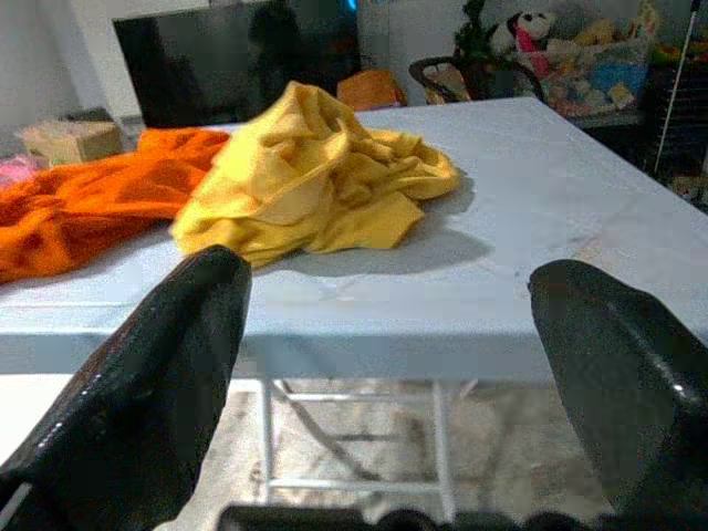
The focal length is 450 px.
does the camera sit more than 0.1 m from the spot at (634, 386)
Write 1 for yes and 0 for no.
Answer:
0
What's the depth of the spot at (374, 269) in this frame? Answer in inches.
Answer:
14.0 in
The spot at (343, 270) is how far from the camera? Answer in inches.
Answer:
14.1 in
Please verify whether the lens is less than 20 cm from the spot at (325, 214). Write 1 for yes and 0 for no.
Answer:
0
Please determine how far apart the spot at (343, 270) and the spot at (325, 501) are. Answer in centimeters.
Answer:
77.3 cm
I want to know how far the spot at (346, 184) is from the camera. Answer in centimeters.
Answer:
37.5 cm
